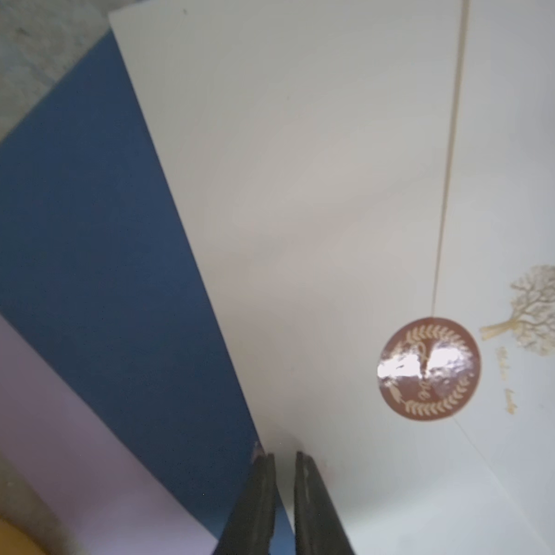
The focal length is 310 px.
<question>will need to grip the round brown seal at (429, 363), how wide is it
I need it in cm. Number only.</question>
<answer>3.3</answer>
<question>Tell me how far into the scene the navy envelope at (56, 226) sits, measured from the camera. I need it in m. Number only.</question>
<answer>0.086</answer>
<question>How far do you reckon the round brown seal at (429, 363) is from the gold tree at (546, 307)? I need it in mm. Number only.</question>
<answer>39</answer>
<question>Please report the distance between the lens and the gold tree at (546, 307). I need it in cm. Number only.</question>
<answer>9.5</answer>
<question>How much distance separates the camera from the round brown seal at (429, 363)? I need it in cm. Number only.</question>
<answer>9.6</answer>
